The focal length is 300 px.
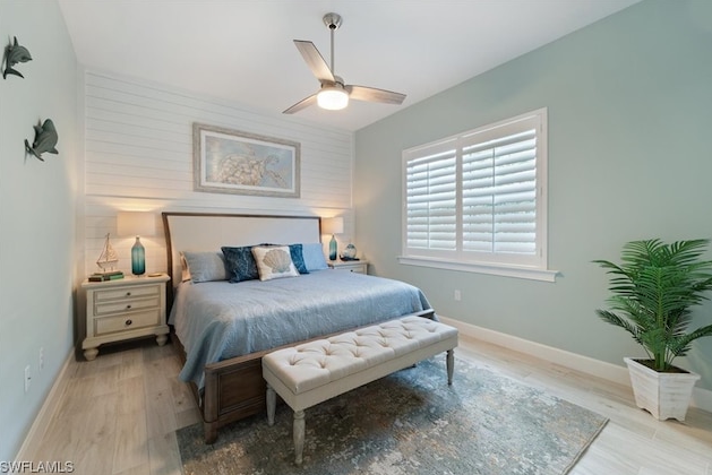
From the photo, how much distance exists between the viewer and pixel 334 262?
4426 millimetres

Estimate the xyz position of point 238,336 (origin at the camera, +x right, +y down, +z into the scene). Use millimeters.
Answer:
(-731, 615, 1855)

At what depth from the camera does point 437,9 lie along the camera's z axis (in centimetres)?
228

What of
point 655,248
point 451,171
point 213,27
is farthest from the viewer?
point 451,171

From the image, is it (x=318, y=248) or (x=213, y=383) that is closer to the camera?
(x=213, y=383)

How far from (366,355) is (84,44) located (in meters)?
3.63

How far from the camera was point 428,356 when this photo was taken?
2.08 meters

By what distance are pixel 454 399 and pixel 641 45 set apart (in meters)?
2.95

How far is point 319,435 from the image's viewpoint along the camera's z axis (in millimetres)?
1753

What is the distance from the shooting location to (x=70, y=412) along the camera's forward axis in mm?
1976

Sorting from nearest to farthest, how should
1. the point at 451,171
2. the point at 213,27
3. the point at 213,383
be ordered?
the point at 213,383 < the point at 213,27 < the point at 451,171

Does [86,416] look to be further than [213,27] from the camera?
No

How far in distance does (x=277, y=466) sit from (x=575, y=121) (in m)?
3.32

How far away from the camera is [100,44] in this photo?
272cm

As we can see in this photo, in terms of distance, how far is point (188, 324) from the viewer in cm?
243

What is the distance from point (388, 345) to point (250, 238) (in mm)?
2624

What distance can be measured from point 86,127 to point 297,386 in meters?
3.45

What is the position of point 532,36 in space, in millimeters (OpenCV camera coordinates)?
(1542, -1755, 2609)

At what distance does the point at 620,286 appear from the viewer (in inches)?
85.8

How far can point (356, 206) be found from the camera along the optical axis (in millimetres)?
5062

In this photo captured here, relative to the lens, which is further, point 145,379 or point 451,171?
point 451,171

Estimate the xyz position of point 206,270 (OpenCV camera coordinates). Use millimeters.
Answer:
(-1560, 349, 3124)

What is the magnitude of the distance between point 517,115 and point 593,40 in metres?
0.74
